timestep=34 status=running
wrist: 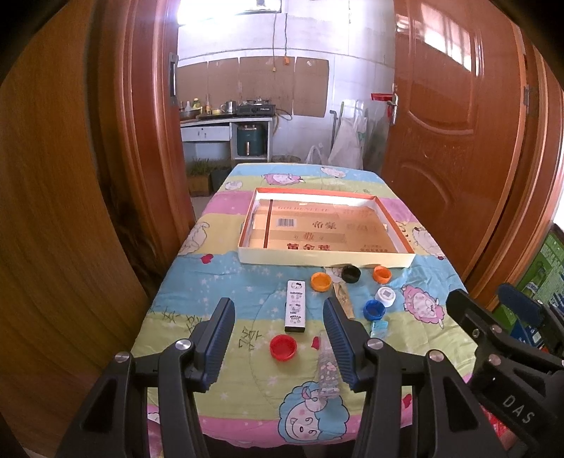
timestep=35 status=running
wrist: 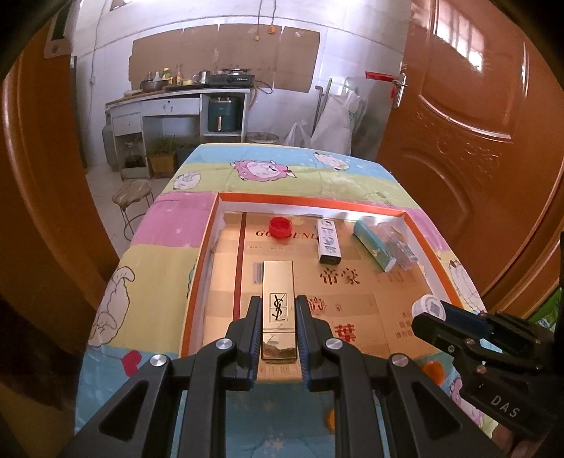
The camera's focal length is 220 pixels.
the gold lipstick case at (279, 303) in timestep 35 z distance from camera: 11 cm
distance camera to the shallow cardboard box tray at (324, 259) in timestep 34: 33 cm
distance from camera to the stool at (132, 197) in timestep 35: 94 cm
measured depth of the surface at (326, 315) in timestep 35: 20 cm
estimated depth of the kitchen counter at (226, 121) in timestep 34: 151 cm
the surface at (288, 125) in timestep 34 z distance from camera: 194 cm
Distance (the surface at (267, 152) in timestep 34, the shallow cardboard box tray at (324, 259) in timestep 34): 167 cm
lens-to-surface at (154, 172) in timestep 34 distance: 28 cm
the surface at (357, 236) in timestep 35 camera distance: 29 cm
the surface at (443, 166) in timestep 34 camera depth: 61 cm
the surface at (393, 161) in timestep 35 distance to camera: 84 cm
